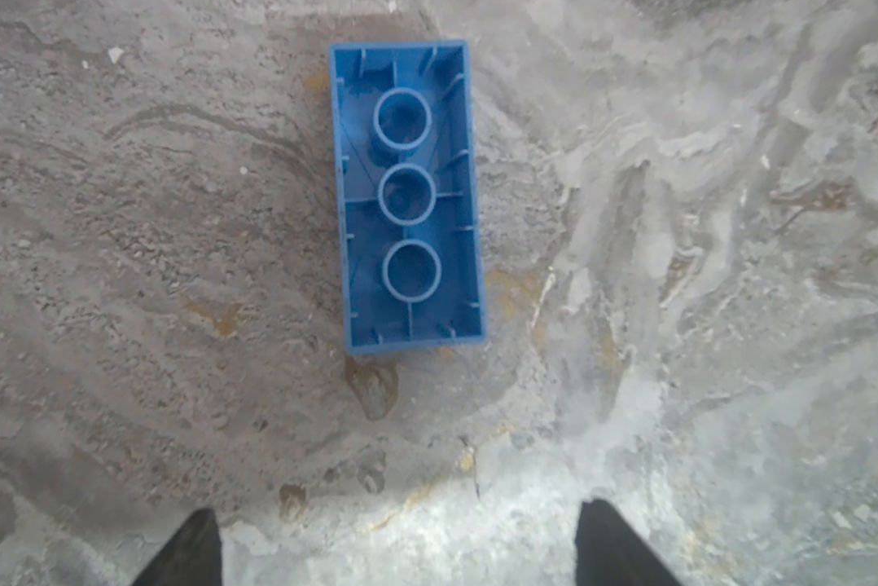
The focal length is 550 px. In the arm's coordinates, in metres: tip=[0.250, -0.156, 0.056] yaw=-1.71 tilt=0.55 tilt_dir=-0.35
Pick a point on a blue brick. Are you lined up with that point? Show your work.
Blue brick: at (408, 197)
Spot straight below the gripper: (379, 441)
Gap right in the picture ≈ 0.006 m
Gap up in the picture ≈ 0.056 m
Picture right, in the arm's axes = (cos(yaw), sin(yaw)) = (cos(-1.71), sin(-1.71)) = (-0.139, -0.990)
Picture up, in the arm's axes = (-sin(yaw), cos(yaw)) = (0.990, -0.139)
Move = gap right * picture right + gap up * picture up = 0.006 * (-0.139, -0.990) + 0.056 * (0.990, -0.139) = (0.055, -0.014) m
Goal = tip + move = (0.250, -0.156) + (0.055, -0.014) = (0.305, -0.170) m
Length of the move = sqrt(0.055^2 + (-0.014)^2) = 0.057 m
Lined up (within 0.02 m)? 0.057 >= 0.02, so no
